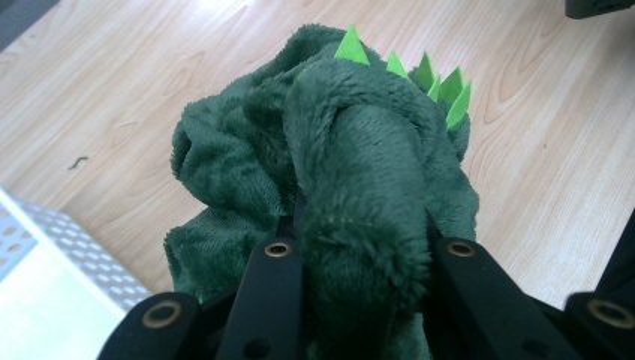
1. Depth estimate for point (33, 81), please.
33.7 centimetres.
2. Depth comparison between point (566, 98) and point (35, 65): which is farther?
Point (35, 65).
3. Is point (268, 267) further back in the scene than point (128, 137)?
No.
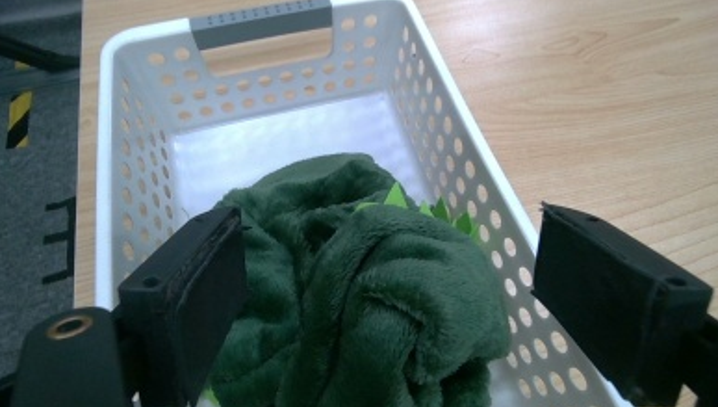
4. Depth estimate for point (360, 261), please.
14.2 centimetres.
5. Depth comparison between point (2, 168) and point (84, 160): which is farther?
Point (2, 168).
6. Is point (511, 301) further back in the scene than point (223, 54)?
No.
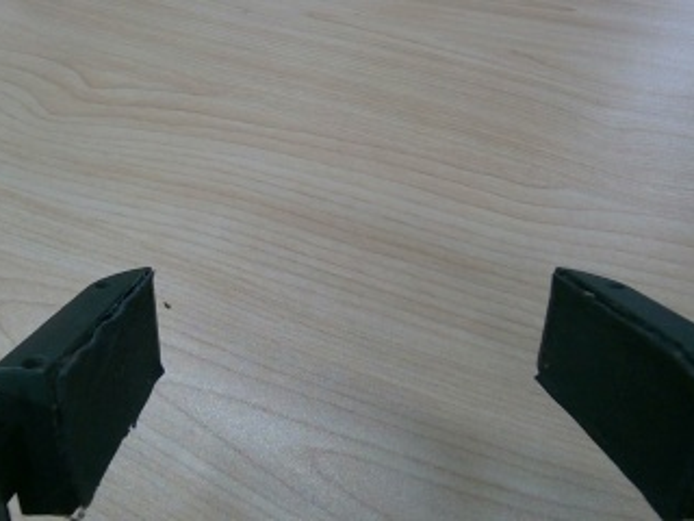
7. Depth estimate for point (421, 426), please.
13.2 centimetres.
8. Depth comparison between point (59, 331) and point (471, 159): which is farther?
Point (471, 159).
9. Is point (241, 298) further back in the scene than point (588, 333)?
Yes.
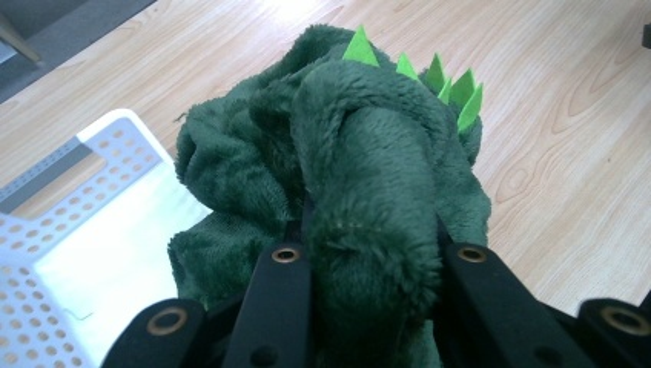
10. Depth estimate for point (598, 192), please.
30.0 centimetres.
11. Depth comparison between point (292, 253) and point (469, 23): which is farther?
Point (469, 23).
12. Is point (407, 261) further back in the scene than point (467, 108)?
No.
